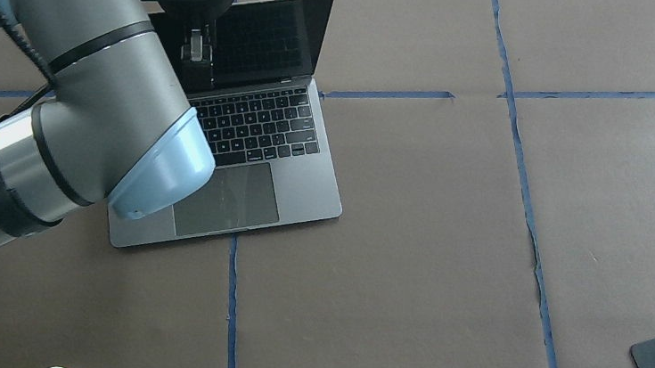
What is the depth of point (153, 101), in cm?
38.1
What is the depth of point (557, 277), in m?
0.807
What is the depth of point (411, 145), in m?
0.871
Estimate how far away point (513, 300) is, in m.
0.795
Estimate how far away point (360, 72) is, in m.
0.912
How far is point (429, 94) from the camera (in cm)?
89.9
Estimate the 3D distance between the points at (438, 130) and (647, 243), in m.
0.307
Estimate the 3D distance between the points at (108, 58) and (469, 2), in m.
0.751
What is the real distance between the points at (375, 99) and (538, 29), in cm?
28.0
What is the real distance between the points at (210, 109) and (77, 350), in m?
0.364
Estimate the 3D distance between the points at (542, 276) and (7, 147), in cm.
69.4
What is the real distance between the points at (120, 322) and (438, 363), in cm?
39.8
